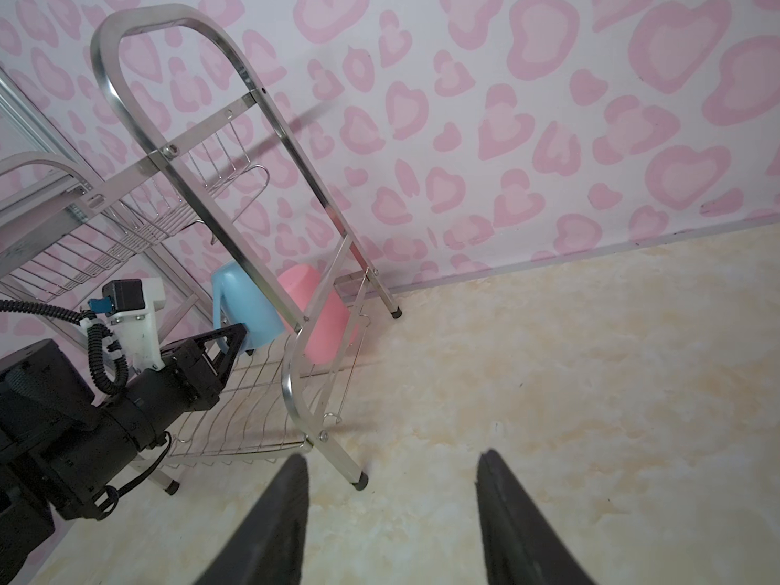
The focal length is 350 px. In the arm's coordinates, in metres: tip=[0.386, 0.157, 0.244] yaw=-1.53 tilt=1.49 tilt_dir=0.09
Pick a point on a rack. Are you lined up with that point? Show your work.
Rack: at (85, 214)
Spot straight below the gripper: below the picture
Error right in the picture ≈ -0.158 m
Error up in the picture ≈ 0.147 m
Picture right, in the arm's axes = (cos(yaw), sin(yaw)) = (cos(-1.53), sin(-1.53)) = (0.041, -0.999)
Picture up, in the arm's axes = (-sin(yaw), cos(yaw)) = (0.999, 0.041)
Move = error right × picture right + error up × picture up = -0.158 × (0.041, -0.999) + 0.147 × (0.999, 0.041) = (0.140, 0.164) m
Target = tip + move = (0.386, 0.157) + (0.140, 0.164) = (0.526, 0.321) m
Distance to move = √(0.140² + 0.164²) = 0.216 m
Lined up (within 0.02 m)? 0.216 ≥ 0.02, so no
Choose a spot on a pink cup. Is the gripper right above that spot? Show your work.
Pink cup: at (302, 277)
Spot straight below the gripper: below the picture
Error right in the picture ≈ -0.153 m
Error up in the picture ≈ 0.303 m
Picture right, in the arm's axes = (cos(yaw), sin(yaw)) = (cos(-1.53), sin(-1.53)) = (0.041, -0.999)
Picture up, in the arm's axes = (-sin(yaw), cos(yaw)) = (0.999, 0.041)
Move = error right × picture right + error up × picture up = -0.153 × (0.041, -0.999) + 0.303 × (0.999, 0.041) = (0.296, 0.165) m
Target = tip + move = (0.386, 0.157) + (0.296, 0.165) = (0.682, 0.322) m
Distance to move = √(0.296² + 0.165²) = 0.339 m
Lined up (within 0.02 m)? 0.339 ≥ 0.02, so no
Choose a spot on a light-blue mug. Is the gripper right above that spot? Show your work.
Light-blue mug: at (239, 299)
Spot straight below the gripper: below the picture
Error right in the picture ≈ -0.242 m
Error up in the picture ≈ 0.306 m
Picture right, in the arm's axes = (cos(yaw), sin(yaw)) = (cos(-1.53), sin(-1.53)) = (0.041, -0.999)
Picture up, in the arm's axes = (-sin(yaw), cos(yaw)) = (0.999, 0.041)
Move = error right × picture right + error up × picture up = -0.242 × (0.041, -0.999) + 0.306 × (0.999, 0.041) = (0.296, 0.254) m
Target = tip + move = (0.386, 0.157) + (0.296, 0.254) = (0.682, 0.411) m
Distance to move = √(0.296² + 0.254²) = 0.390 m
Lined up (within 0.02 m)? 0.390 ≥ 0.02, so no
